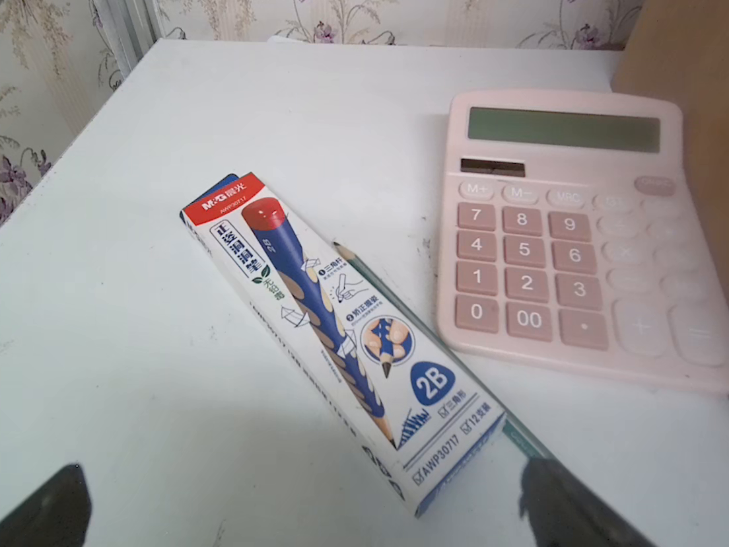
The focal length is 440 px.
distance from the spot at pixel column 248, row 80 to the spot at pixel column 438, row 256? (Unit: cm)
23.0 centimeters
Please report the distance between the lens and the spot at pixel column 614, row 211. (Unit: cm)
23.0 centimeters
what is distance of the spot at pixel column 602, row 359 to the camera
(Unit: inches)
7.8 inches
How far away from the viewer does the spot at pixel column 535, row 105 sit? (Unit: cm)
25.6 centimeters
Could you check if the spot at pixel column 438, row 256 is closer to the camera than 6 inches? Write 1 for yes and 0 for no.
0
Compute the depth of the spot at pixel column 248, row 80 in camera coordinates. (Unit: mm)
347 millimeters
